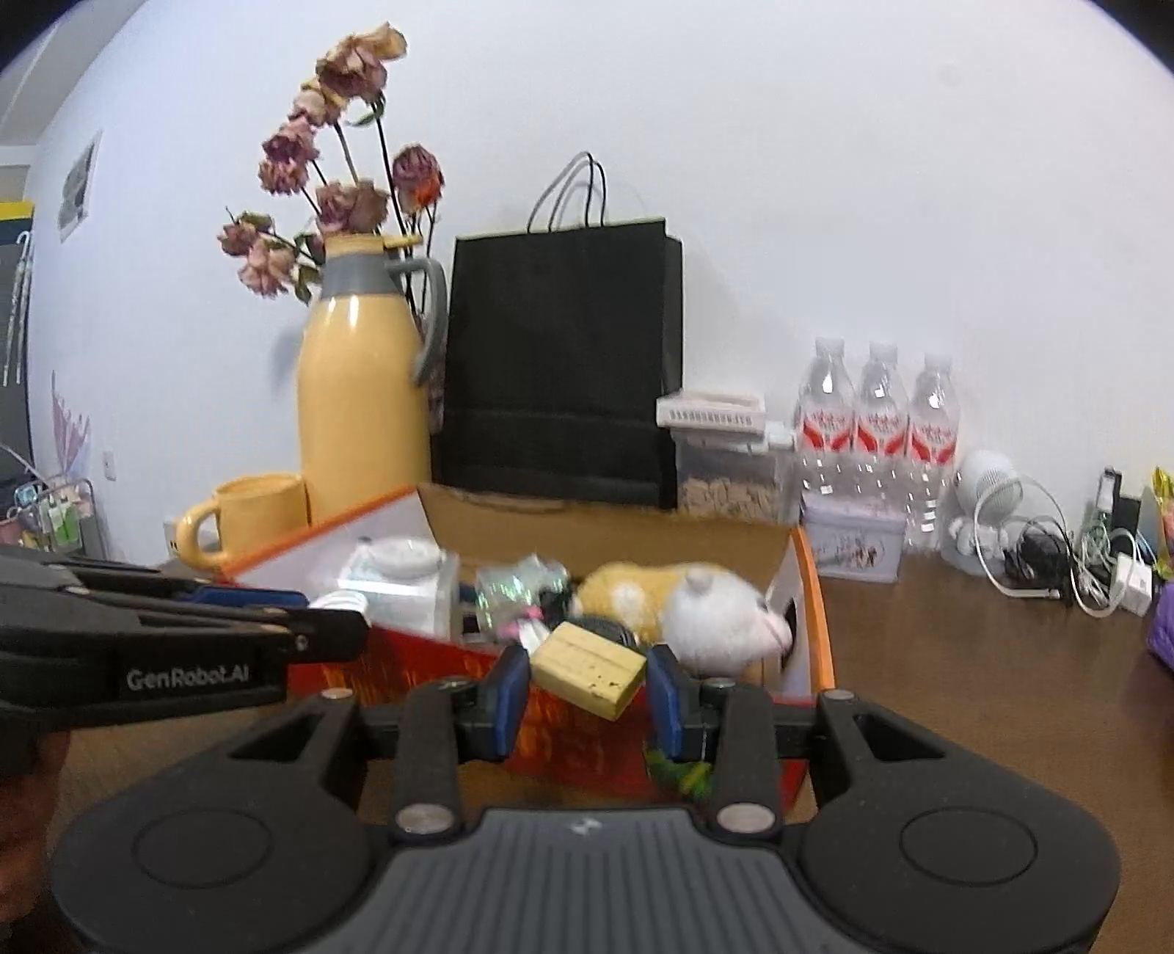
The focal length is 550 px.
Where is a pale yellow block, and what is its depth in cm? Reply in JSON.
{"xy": [580, 667], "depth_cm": 14.5}
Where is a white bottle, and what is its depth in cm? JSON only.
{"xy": [825, 398], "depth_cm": 53.4}
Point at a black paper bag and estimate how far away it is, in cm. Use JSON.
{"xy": [564, 326], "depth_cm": 53.2}
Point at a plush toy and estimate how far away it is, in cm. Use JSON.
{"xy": [703, 610], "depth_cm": 24.5}
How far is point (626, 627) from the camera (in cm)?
28.1
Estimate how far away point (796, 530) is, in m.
0.375
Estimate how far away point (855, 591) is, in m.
0.447
